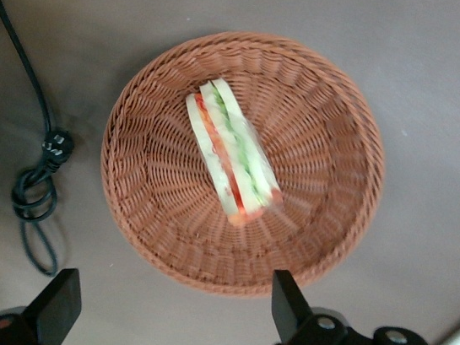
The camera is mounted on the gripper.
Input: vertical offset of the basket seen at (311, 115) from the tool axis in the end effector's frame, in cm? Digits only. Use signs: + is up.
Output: 7.7
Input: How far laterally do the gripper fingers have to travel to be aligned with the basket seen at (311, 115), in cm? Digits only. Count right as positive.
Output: 12.9
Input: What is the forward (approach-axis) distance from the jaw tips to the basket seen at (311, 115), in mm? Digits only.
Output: 202
